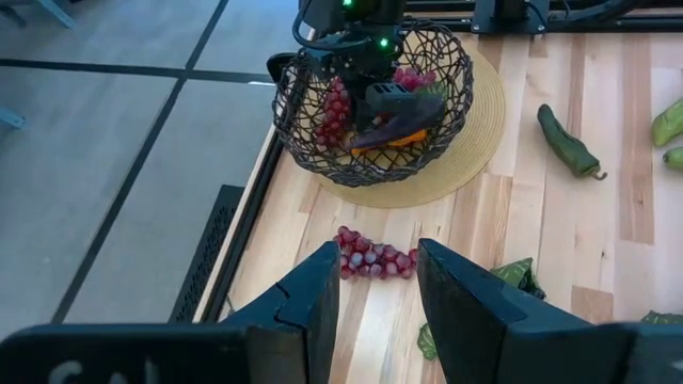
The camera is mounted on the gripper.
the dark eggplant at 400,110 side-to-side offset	2 inches to the right
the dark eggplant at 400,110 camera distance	17 inches
